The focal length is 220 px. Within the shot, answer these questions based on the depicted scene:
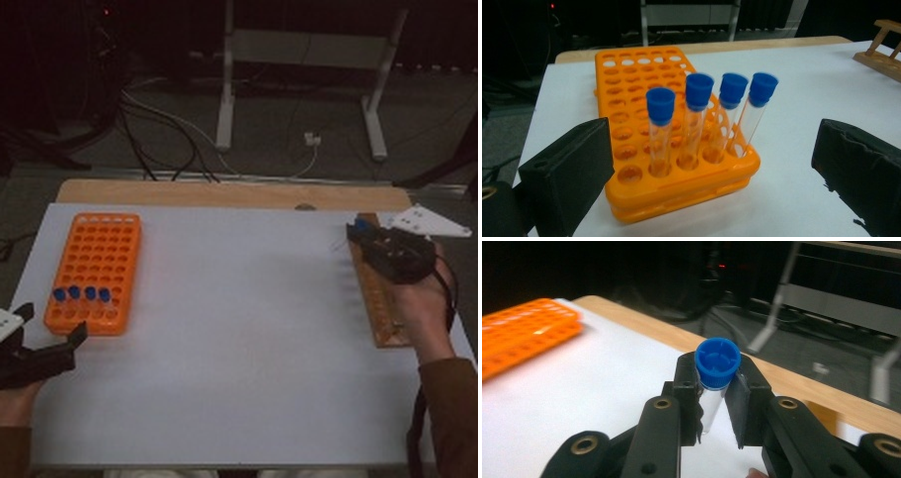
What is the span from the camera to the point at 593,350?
0.418 meters

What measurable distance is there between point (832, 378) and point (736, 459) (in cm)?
134.4

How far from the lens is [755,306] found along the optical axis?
6.691 ft

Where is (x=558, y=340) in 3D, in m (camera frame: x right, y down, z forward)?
(-0.253, -0.036, 0.408)

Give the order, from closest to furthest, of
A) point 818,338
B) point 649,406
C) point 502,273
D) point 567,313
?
point 649,406 → point 567,313 → point 502,273 → point 818,338

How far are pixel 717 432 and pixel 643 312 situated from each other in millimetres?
1469

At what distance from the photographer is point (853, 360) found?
58.15 inches

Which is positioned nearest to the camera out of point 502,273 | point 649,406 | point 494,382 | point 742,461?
point 649,406

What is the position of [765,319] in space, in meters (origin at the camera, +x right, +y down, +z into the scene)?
(0.648, -0.347, 1.877)

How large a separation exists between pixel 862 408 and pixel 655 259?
4.670 ft

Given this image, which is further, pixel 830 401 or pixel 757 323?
pixel 757 323

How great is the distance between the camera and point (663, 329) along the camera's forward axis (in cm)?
52.6

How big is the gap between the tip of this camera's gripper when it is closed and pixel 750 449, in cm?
20.9

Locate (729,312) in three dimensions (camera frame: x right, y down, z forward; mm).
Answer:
(348, -421, 1941)

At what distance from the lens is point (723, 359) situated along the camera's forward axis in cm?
8.6

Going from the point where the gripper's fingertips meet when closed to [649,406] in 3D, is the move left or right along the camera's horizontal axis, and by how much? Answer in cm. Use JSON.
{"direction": "left", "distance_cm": 2.2}

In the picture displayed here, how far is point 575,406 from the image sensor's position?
1.027ft

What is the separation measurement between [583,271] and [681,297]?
2.182 ft

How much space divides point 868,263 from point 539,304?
1.747 m

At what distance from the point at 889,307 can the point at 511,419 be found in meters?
1.755

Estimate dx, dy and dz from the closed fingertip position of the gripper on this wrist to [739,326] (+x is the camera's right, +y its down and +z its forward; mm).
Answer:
(390, -277, 1659)

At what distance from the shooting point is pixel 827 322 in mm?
1873

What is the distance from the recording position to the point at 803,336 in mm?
1686

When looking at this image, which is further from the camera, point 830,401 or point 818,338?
point 818,338

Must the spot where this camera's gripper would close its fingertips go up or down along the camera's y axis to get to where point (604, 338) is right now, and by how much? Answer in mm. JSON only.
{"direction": "up", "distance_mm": 50}

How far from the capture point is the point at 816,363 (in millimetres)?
1438

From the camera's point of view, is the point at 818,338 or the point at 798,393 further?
the point at 818,338
